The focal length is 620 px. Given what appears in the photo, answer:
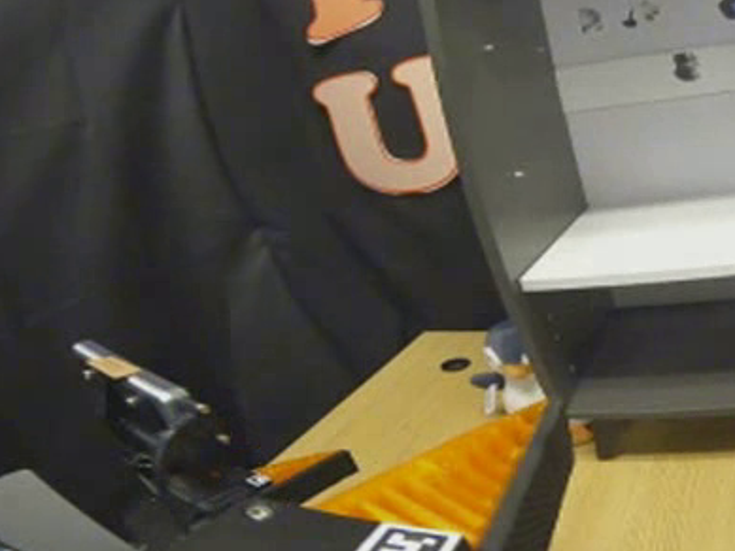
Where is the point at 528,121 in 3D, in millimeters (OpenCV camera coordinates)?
(187, -208, 680)

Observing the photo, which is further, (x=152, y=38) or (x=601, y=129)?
(x=152, y=38)

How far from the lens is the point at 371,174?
1.228m

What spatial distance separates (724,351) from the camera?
67.3 centimetres

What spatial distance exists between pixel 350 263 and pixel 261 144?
33.4cm

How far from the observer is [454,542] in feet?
0.298

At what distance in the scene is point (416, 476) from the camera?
12.4cm

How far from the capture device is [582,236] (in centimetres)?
73.1

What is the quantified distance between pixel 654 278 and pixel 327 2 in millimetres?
920

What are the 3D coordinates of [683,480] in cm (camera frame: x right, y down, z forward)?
(32.4, 28.0, 58.7)

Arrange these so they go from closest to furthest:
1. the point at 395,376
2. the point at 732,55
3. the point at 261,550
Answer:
the point at 261,550
the point at 732,55
the point at 395,376

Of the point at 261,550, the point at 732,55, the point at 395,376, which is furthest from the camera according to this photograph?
the point at 395,376

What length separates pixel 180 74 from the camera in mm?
1204

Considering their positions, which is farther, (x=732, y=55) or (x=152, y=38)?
(x=152, y=38)

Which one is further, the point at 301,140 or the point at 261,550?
the point at 301,140

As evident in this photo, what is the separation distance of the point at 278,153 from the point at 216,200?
0.588ft

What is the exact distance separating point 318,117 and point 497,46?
655mm

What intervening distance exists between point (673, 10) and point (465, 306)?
801 mm

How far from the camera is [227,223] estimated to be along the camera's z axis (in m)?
1.281

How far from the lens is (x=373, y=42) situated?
1120mm

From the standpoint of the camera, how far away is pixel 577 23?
74.5 cm

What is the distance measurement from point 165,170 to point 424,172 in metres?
0.573

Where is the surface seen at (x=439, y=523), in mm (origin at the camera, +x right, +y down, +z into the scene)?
(8, 52, 105)
